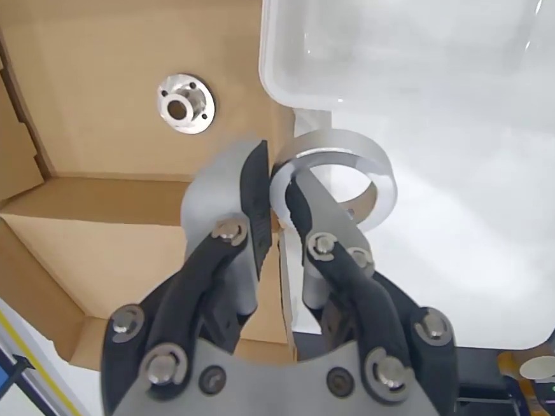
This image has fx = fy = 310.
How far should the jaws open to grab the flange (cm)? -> Around 5.1 centimeters.
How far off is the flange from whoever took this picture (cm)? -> Around 26.4 centimeters.
